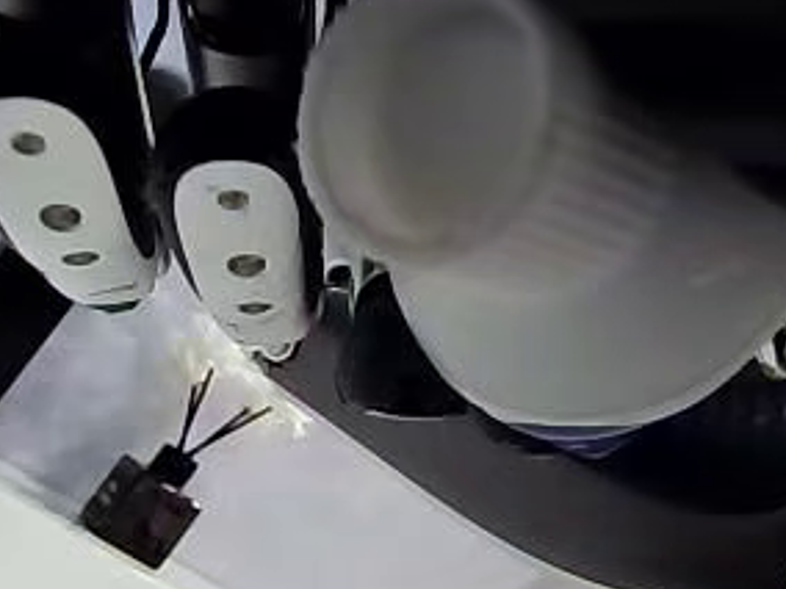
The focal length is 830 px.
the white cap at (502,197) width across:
46 millimeters
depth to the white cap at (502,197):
61 millimeters
